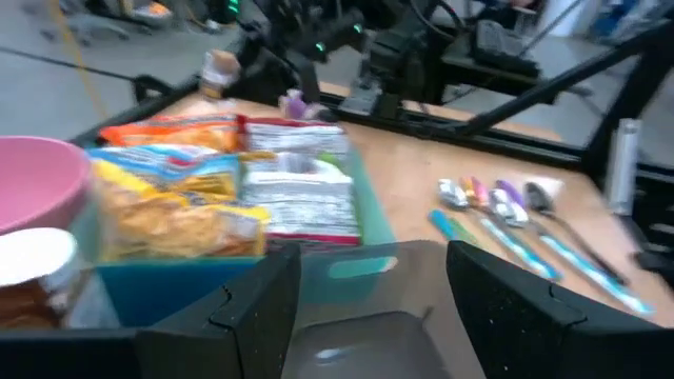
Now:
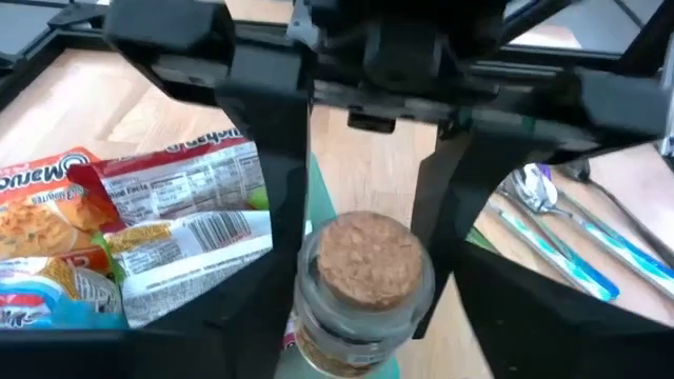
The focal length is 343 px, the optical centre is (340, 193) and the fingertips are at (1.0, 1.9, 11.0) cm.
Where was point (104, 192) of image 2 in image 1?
[248, 131]
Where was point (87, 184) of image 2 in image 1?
[240, 126]
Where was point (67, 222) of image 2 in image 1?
[222, 144]
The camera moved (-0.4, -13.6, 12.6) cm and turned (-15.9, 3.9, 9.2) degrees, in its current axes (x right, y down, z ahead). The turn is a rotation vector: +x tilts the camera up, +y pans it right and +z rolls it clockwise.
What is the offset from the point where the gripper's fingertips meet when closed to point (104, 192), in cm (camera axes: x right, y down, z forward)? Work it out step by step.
Match in image 1: (248, 131)
Lens distortion: small
Without the rotation = (248, 131) rotated by (15.9, -3.9, -9.2) degrees = (195, 42)
Parallax in y = 42 − 192 = -150 px
Pixels from centre = 42 − 193 = -151 px
Depth = (focal length × move down − pixels from centre × move ahead) / parallax = (343 × (-13.6) − (-151) × 12.6) / (-150) = (-4664.8 − (-1902.6)) / (-150) = -2762.2 / (-150) = 18.4 cm
Right of the camera = (x − centre x) × depth / focal length = (104 − 340) × 18.4 / 343 = -12.7 cm
Down from the camera = (y − centre y) × depth / focal length = (192 − 193) × 18.4 / 343 = -0.1 cm
Offset = (right, down, depth) − fingertips = (-12.7, -0.1, 18.4) − (1.0, 1.9, 11.0) = (-13.7, -2.0, 7.4) cm
Between the fingers? no
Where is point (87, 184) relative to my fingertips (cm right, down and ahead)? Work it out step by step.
Match in image 1: (240, 126)
Lens distortion: small
Without the rotation = (240, 126) rotated by (15.9, -3.9, -9.2) degrees = (184, 38)
Parallax in y = 38 − 184 = -146 px
Pixels from centre = 38 − 193 = -155 px
Depth = (focal length × move down − pixels from centre × move ahead) / parallax = (343 × (-13.6) − (-155) × 12.6) / (-146) = (-4664.8 − (-1953)) / (-146) = -2711.8 / (-146) = 18.6 cm
Right of the camera ≈ -13.9 cm
Down from the camera ≈ -0.5 cm
Offset = (right, down, depth) − fingertips = (-13.9, -0.5, 18.6) − (1.0, 1.9, 11.0) = (-14.9, -2.4, 7.6) cm
Between the fingers? no
